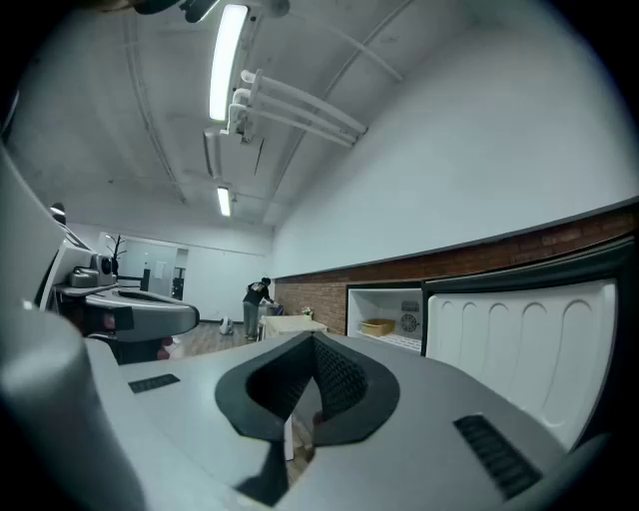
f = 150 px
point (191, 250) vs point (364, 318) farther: point (191, 250)
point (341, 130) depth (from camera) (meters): 1.3
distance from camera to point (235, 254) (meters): 4.1
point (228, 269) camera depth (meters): 3.9
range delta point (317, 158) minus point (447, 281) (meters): 1.9
